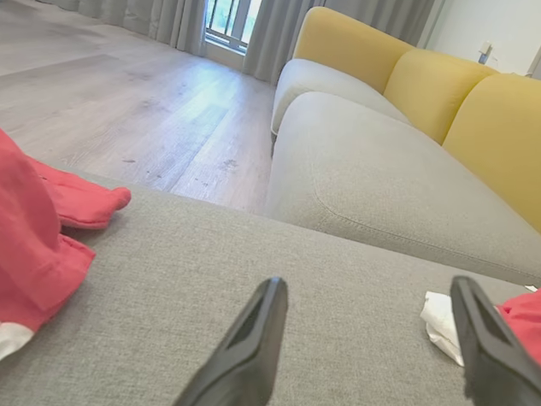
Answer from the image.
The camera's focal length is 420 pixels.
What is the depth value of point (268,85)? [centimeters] 352.5 cm
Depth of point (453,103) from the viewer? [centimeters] 161.5 cm
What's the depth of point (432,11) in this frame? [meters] 3.296 m
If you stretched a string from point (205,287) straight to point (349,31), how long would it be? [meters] 2.660 m
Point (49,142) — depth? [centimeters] 135.2 cm
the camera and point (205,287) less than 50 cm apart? yes
